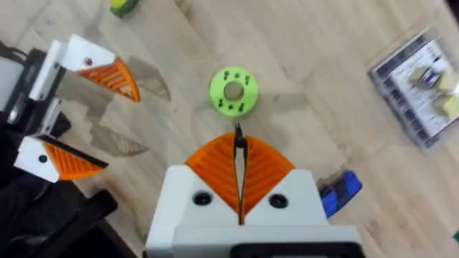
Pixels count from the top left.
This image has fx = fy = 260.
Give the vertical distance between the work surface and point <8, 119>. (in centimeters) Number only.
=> 20.5
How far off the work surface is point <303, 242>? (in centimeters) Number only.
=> 43.2
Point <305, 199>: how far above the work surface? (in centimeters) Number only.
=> 41.3
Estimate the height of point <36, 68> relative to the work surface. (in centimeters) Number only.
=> 19.6
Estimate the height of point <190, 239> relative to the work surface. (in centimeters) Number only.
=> 42.9
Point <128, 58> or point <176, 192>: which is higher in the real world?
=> point <176, 192>
